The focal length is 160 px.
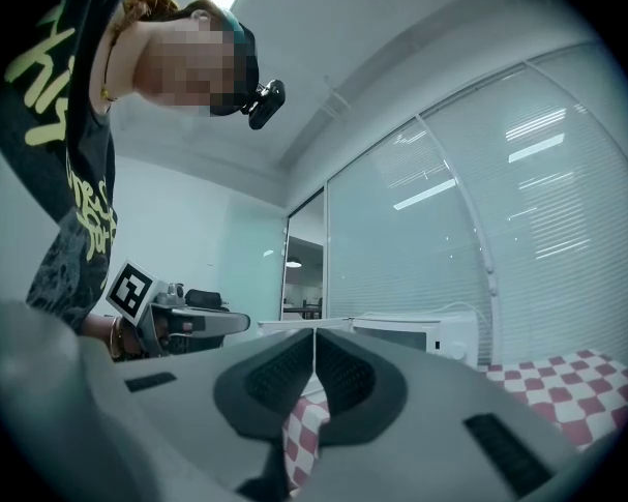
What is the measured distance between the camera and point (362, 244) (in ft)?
3.69

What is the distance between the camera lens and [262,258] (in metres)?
2.05

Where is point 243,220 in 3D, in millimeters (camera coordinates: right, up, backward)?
(-977, 421, -2041)

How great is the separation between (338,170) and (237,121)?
1.88 metres

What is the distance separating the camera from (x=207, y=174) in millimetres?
1880

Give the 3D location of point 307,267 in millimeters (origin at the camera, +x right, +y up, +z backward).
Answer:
(-80, -214, -1997)

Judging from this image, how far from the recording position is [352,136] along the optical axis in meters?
1.50

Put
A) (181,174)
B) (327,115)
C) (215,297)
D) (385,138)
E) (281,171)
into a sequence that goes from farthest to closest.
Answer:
(281,171)
(327,115)
(181,174)
(215,297)
(385,138)

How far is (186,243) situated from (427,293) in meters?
2.28

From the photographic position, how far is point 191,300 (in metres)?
1.22

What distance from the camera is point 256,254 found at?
2.02m

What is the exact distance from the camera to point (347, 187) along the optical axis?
141.4 centimetres

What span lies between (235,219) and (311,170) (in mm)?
1264

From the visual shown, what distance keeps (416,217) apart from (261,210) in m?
2.04

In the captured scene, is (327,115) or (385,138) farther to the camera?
(327,115)

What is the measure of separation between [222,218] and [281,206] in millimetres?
968

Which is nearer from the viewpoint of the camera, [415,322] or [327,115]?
[415,322]

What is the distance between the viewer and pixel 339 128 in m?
1.73

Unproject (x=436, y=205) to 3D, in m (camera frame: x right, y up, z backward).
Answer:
(0.694, 0.263, -0.742)

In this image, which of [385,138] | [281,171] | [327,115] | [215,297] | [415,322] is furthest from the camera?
[281,171]

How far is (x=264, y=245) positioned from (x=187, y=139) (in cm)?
223.2

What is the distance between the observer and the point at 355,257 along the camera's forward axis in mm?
1155
